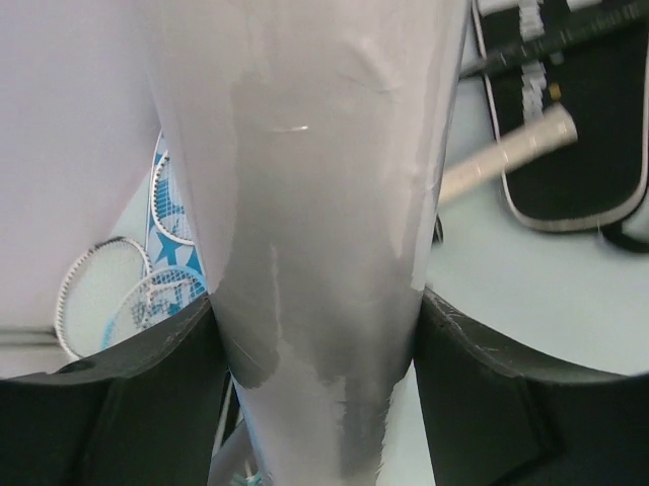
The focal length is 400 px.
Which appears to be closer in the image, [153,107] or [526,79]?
[526,79]

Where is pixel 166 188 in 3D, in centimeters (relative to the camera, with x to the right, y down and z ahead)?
(-24.6, -8.8, 60.1)

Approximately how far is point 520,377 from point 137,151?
68.3 cm

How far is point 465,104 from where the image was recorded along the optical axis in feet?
1.34

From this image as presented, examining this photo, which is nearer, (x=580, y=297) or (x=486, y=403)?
(x=486, y=403)

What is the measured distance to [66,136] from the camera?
55.1 cm

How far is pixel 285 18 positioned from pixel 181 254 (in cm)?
53.8

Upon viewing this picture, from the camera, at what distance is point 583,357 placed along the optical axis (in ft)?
1.04

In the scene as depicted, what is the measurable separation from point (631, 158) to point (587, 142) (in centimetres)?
3.5

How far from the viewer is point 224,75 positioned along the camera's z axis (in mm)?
66

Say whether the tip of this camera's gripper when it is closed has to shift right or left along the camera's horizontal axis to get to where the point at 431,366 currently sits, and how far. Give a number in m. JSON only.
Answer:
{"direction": "right", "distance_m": 0.032}

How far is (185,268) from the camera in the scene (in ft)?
1.79

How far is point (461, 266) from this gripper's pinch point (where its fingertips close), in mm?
264

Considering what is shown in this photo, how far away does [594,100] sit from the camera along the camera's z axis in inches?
13.39

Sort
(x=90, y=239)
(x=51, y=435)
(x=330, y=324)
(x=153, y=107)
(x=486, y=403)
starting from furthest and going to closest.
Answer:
(x=90, y=239) → (x=153, y=107) → (x=330, y=324) → (x=486, y=403) → (x=51, y=435)

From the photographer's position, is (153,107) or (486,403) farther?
(153,107)

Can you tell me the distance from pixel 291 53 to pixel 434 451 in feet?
0.36

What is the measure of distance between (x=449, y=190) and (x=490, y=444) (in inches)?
12.41

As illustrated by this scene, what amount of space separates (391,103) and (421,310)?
72mm

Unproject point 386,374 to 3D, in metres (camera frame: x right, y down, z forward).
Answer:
(0.018, 0.038, 0.118)

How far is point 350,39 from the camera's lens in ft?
0.21

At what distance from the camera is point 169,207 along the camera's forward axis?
59.1cm

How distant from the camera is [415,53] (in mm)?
70

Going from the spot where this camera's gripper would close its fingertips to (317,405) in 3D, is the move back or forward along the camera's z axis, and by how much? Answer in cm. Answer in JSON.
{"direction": "back", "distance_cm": 3.4}

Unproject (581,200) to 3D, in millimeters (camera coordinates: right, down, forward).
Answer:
(210, -37, 325)

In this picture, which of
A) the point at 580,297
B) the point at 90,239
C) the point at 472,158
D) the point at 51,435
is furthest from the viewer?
the point at 90,239

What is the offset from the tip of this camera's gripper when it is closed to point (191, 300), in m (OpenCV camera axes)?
(-0.182, 0.055, 0.382)
